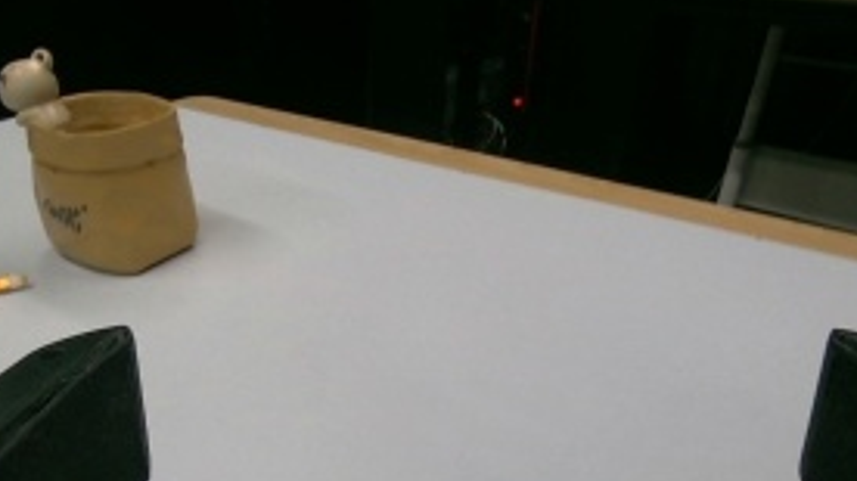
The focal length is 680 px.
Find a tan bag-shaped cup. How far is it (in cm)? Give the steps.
Pixel: (113, 190)
Edge pixels: (35, 196), (185, 168)
Size in pixels = sqrt((185 - 35)^2 + (196 - 168)^2) = 153 px
True size: about 7.6 cm
Depth = focal length * true size / size in pixels = 680 * 7.6 / 153 = 33.8 cm
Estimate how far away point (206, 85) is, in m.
1.437
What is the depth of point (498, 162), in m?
0.566
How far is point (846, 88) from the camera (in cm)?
140.3
